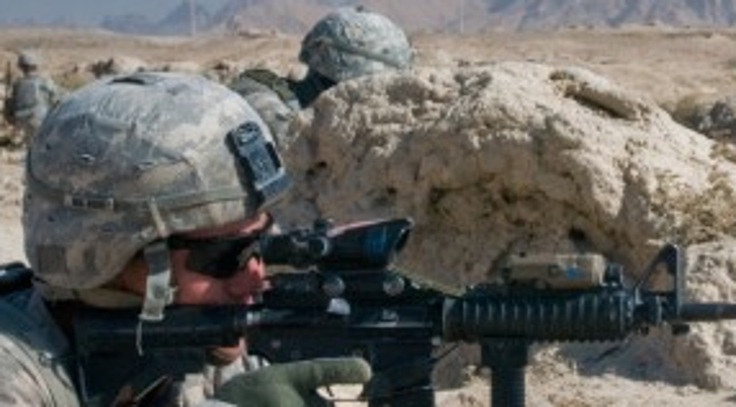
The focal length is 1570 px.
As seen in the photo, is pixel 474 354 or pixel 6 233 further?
pixel 6 233

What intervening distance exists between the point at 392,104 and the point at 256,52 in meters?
31.7

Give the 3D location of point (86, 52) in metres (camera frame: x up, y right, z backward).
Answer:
(4.45, -8.29, -47.71)

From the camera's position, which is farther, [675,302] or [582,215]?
[582,215]

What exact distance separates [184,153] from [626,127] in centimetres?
350

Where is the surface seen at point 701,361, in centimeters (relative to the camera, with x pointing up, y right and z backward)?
(-55, 115, -534)

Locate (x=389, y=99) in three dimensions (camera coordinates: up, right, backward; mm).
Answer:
(468, 100, -7098)

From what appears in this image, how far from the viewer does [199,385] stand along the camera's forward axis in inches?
144

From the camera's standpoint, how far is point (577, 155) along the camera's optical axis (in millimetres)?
6162

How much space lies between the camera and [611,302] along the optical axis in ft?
11.2

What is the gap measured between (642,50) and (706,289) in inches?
1347

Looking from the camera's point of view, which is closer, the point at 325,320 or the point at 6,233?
the point at 325,320

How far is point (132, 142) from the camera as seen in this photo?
3.28 metres

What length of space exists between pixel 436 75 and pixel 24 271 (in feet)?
12.1

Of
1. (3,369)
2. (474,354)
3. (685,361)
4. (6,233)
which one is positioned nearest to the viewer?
(3,369)

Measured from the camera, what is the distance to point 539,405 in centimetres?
532

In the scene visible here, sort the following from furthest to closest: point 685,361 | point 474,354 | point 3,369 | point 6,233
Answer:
point 6,233 → point 474,354 → point 685,361 → point 3,369

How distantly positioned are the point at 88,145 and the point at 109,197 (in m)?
0.13

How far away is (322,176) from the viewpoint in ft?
23.9

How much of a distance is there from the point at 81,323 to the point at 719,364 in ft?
8.92

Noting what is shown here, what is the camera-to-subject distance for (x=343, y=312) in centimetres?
350

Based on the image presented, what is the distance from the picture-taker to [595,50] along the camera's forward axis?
1550 inches

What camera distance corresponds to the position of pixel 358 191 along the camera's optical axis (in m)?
6.95
